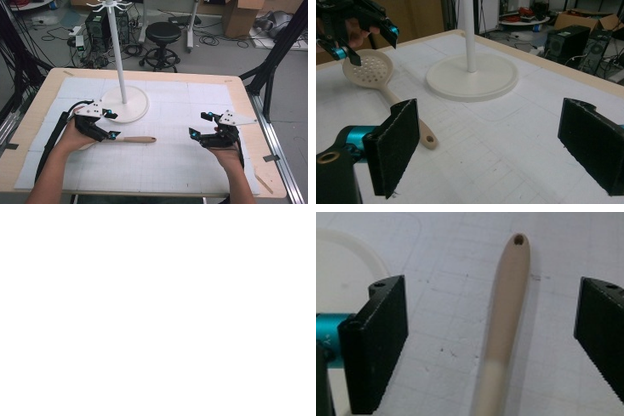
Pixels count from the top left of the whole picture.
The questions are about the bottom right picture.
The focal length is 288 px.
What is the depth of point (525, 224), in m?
0.273
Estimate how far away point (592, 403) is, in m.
0.178
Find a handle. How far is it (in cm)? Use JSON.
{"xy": [510, 295], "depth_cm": 20.9}
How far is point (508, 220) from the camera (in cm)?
27.8
